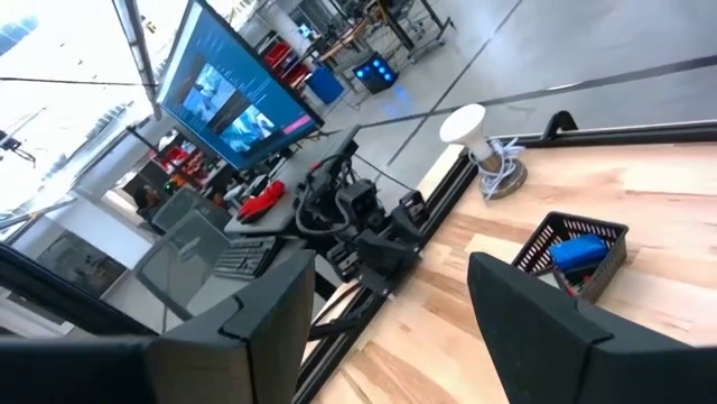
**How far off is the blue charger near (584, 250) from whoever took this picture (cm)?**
Roughly 47.6 cm from the viewpoint.

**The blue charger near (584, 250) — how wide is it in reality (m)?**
I'd estimate 0.035 m.

